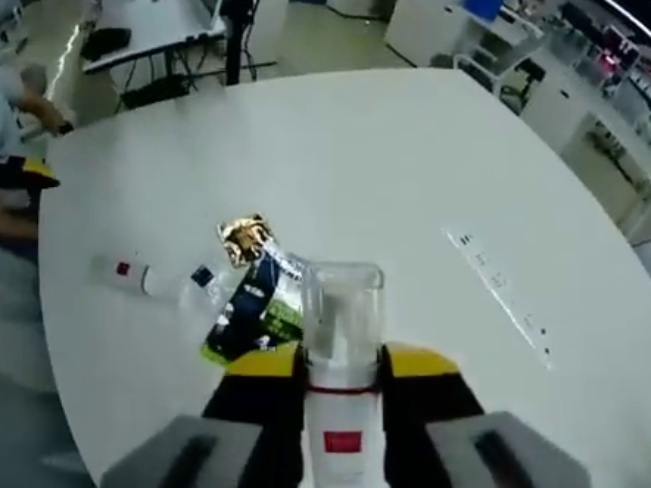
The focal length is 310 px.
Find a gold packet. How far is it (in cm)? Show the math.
Pixel: (245, 233)
Edges: (224, 249), (268, 227)
Span in pixels = √((268 - 224)² + (249 - 227)²) = 49 px
Physical span ≈ 6.3 cm
Distance = focal length · physical span / span in pixels = 310 · 6.3 / 49 = 39.9 cm
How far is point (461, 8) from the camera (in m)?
2.039
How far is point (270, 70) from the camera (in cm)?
202.4
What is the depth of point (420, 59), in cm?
249.4
